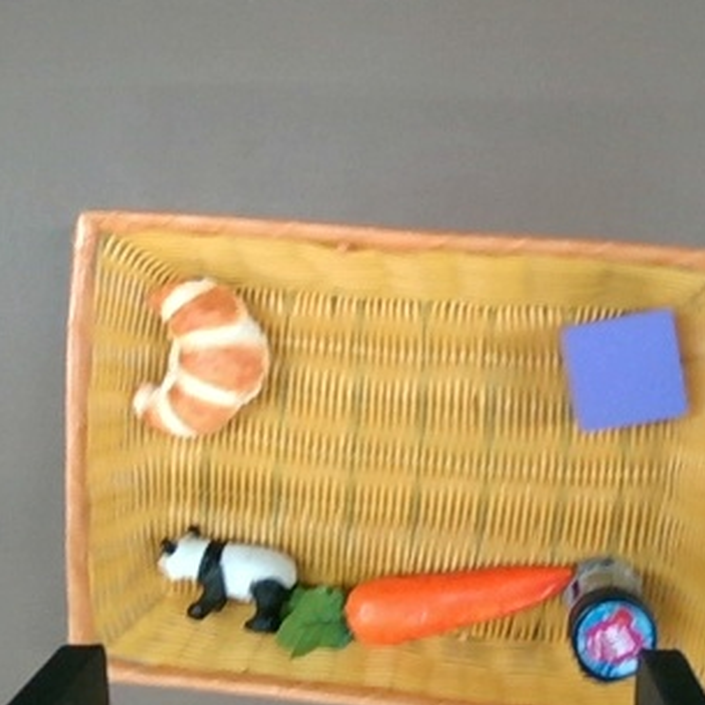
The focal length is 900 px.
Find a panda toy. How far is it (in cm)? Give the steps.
Position in the image: (232, 572)
Edge pixels: (157, 563), (286, 598)
Size in pixels = √((286 − 157)² + (598 − 563)²) = 134 px
Physical size ≈ 8.7 cm
Distance = focal length × physical size / size in pixels = 900 × 8.7 / 134 = 58.4 cm
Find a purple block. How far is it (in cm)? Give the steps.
Position in the image: (622, 364)
Edge pixels: (570, 381), (681, 360)
Size in pixels = √((681 − 570)² + (381 − 360)²) = 113 px
Physical size ≈ 6.3 cm
Distance = focal length × physical size / size in pixels = 900 × 6.3 / 113 = 50.2 cm
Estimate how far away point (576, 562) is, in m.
0.567
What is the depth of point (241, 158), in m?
0.587
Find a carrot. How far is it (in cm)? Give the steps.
Position in the image: (387, 609)
Edge pixels: (345, 614), (552, 596)
Size in pixels = √((552 − 345)² + (614 − 596)²) = 208 px
Physical size ≈ 12.9 cm
Distance = focal length × physical size / size in pixels = 900 × 12.9 / 208 = 55.8 cm
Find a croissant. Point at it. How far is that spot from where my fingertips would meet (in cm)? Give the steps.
Where the fingertips would meet: at (371, 702), depth ≈ 16.4 cm
Croissant: at (218, 343), depth ≈ 54.0 cm
Ahead = object depth − fingertip depth = 54.0 − 16.4 = 37.6 cm
Right of the fingertips ≈ -11.6 cm
Down from the fingertips ≈ -7.5 cm
Distance = √(ahead² + right² + down²) = √(37.6² + (-11.6)² + (-7.5)²) = 40.1 cm
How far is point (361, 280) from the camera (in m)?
0.561
